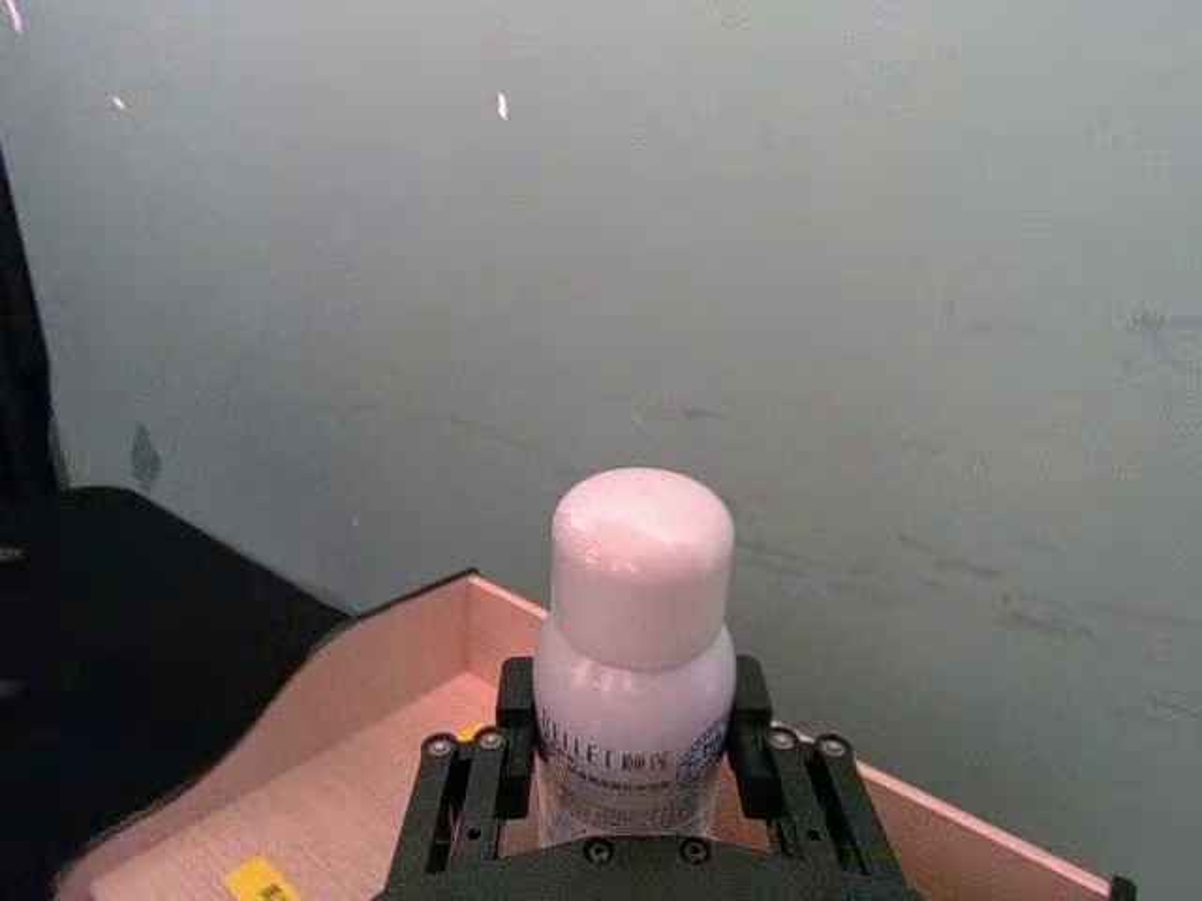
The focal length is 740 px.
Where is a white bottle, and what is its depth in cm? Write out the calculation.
Pixel: (635, 656)
Opposite edges: (536, 657), (733, 657)
Apparent size = 733 - 536 = 197 px
Actual size ≈ 3.8 cm
Distance from the camera = focal length × actual size / apparent size = 740 × 3.8 / 197 = 14.3 cm
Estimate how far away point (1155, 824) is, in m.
0.284
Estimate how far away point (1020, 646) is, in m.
0.297
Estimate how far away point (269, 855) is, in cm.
26.4
